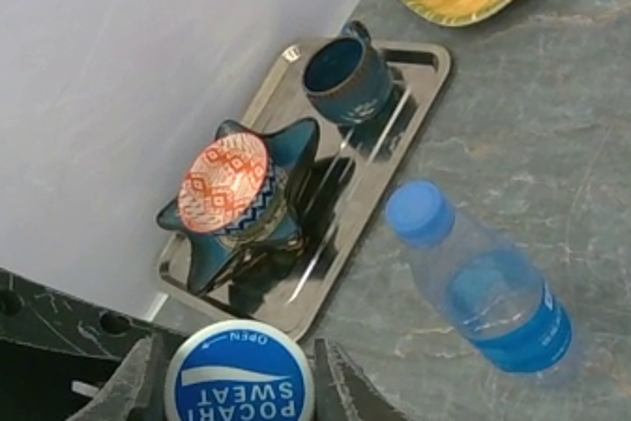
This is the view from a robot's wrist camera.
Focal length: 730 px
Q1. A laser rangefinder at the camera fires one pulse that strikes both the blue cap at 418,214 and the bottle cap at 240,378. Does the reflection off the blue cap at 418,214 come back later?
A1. yes

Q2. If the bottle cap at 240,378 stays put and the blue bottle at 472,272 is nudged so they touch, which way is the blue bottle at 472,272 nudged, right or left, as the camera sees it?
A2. left

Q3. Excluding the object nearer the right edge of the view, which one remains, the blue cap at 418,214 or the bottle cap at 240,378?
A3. the bottle cap

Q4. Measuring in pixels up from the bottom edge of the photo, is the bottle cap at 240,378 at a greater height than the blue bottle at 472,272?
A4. no

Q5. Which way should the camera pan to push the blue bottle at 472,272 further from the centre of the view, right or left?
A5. left

